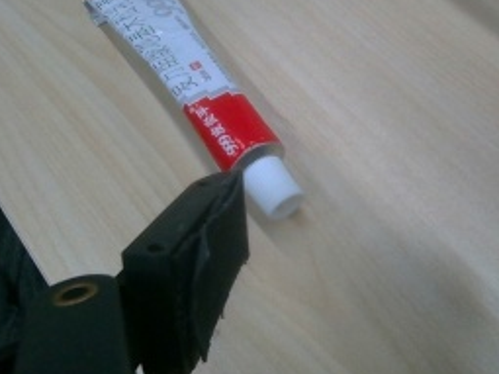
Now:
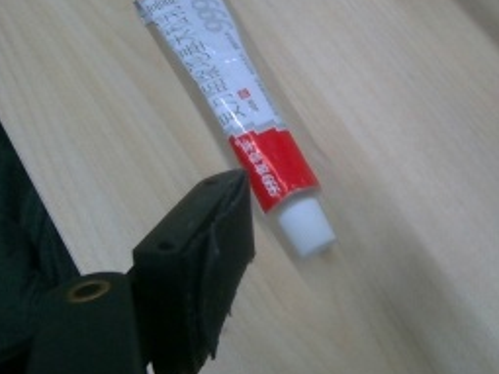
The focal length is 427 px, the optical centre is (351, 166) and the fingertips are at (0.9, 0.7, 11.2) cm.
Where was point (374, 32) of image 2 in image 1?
[327, 5]
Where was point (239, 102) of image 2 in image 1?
[191, 73]
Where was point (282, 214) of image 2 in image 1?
[242, 172]
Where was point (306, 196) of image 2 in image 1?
[266, 153]
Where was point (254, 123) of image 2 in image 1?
[207, 90]
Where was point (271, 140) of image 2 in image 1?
[225, 103]
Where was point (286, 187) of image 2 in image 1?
[244, 144]
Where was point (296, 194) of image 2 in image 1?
[255, 151]
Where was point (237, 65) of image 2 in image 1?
[188, 42]
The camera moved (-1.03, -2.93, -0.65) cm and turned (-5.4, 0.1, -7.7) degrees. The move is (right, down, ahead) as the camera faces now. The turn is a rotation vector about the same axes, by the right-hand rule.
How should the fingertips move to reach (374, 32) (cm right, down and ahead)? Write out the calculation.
Match in image 1: (327, 5)
Lens distortion: small
Corrected for the turn = (327, 5) rotated by (5.4, -0.1, 7.7) degrees = (351, -45)
Disparity in y = -45 - 32 = -77 px
Pixels from centre = -45 - 166 = -211 px
Depth = (focal length · move down - pixels from centre · move ahead) / disparity = (427 · (-2.93) - (-211) · (-0.65)) / (-77) = (-1251.11 - 137.15) / (-77) = -1388.26 / (-77) = 18.0 cm
Right of the camera = (x - centre x) · depth / focal length = (374 - 351) · 18.0 / 427 = 1.0 cm
Down from the camera = (y - centre y) · depth / focal length = (32 - 166) · 18.0 / 427 = -5.6 cm
Offset = (right, down, depth) - fingertips = (1.0, -5.6, 18.0) - (0.9, 0.7, 11.2) = (0.1, -6.3, 6.8) cm
Between the fingers? no
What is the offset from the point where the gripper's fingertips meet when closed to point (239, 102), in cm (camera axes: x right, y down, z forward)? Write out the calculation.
Match in image 1: (191, 73)
Lens distortion: small
Corrected for the turn = (191, 73) rotated by (5.4, -0.1, 7.7) degrees = (203, 8)
Disparity in y = 8 - 102 = -94 px
Pixels from centre = 8 - 166 = -158 px
Depth = (focal length · move down - pixels from centre · move ahead) / disparity = (427 · (-2.93) - (-158) · (-0.65)) / (-94) = (-1251.11 - 102.7) / (-94) = -1353.81 / (-94) = 14.4 cm
Right of the camera = (x - centre x) · depth / focal length = (239 - 351) · 14.4 / 427 = -3.8 cm
Down from the camera = (y - centre y) · depth / focal length = (102 - 166) · 14.4 / 427 = -2.2 cm
Offset = (right, down, depth) - fingertips = (-3.8, -2.2, 14.4) - (0.9, 0.7, 11.2) = (-4.7, -2.9, 3.2) cm
Between the fingers? no
